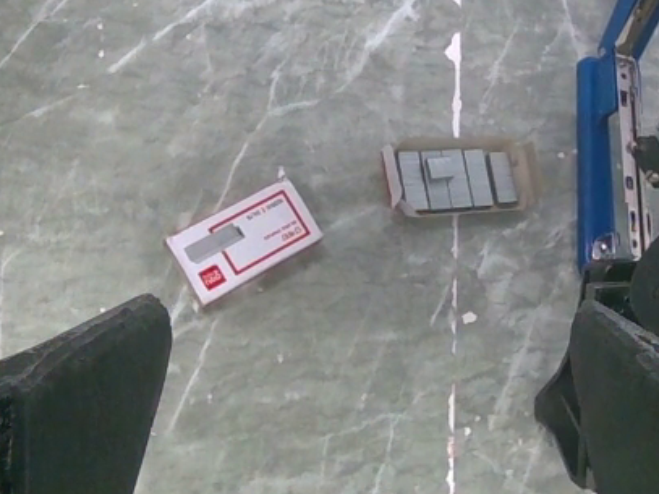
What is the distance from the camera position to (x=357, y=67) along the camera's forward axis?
0.40 metres

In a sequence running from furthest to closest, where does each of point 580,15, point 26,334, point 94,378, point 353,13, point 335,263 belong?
point 580,15 > point 353,13 > point 335,263 > point 26,334 > point 94,378

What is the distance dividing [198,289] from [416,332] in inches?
4.60

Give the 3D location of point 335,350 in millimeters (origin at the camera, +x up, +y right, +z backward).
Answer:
(-53, 4, -362)

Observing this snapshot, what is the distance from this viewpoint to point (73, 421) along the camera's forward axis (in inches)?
4.33

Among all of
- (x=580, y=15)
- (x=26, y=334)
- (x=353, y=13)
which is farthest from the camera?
(x=580, y=15)

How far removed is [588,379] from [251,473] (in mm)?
240

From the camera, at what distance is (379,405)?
14.16 inches

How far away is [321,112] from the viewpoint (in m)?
0.39

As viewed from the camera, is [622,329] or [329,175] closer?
[622,329]

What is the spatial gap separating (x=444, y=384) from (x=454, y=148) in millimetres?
136

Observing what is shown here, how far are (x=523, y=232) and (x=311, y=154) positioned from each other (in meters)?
0.13

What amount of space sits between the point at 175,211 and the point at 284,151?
66 mm

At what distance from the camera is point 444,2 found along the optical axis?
1.406 ft

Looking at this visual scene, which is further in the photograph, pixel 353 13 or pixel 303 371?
pixel 353 13

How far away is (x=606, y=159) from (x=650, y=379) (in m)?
0.34

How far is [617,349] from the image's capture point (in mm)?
115

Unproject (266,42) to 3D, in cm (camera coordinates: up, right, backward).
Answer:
(11.5, -3.4, -39.6)

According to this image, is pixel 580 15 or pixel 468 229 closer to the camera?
pixel 468 229

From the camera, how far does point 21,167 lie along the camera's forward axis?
0.35 meters

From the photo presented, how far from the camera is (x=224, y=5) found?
396 mm

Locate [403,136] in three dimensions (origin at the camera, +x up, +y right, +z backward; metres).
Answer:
(0.063, 0.044, -0.400)

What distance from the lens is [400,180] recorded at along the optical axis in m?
0.39
